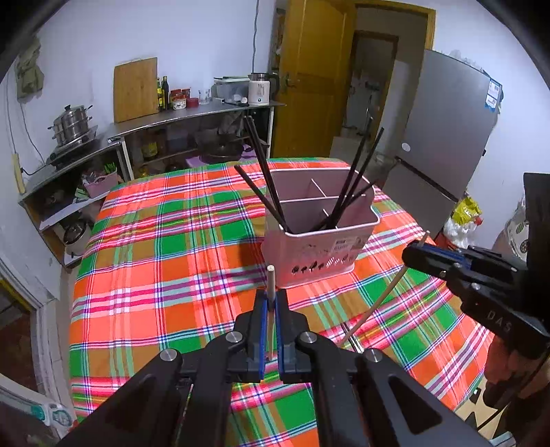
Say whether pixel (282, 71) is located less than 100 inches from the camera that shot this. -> yep
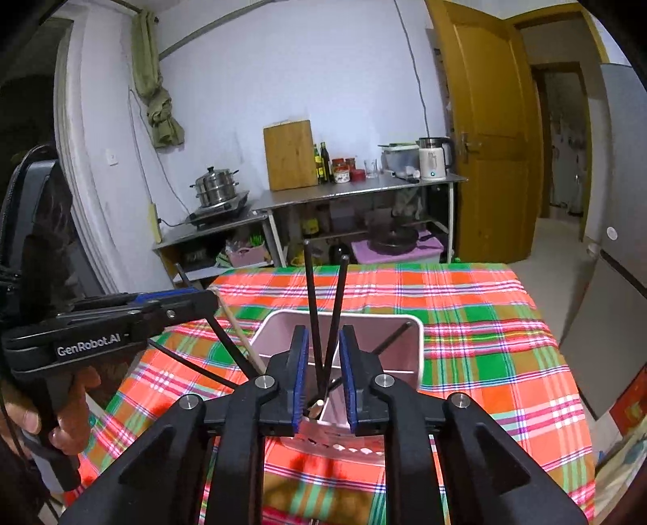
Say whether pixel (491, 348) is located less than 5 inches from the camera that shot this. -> nope
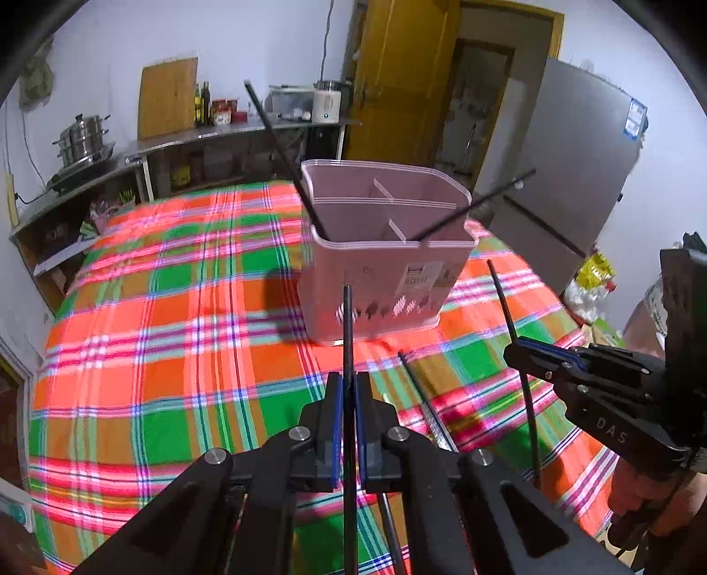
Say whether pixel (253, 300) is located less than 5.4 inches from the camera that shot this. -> nope
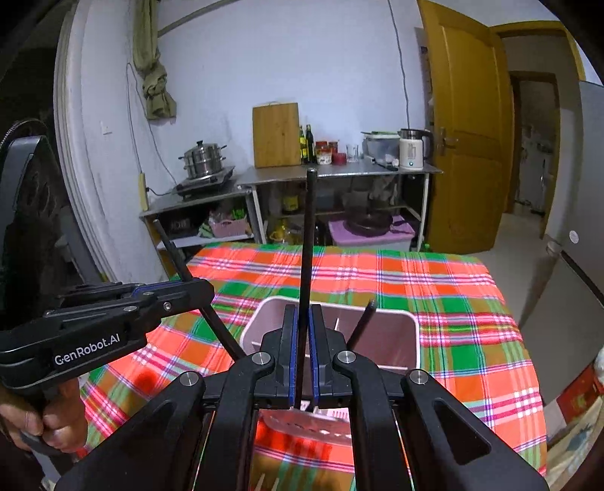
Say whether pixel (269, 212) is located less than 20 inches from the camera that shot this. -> nope
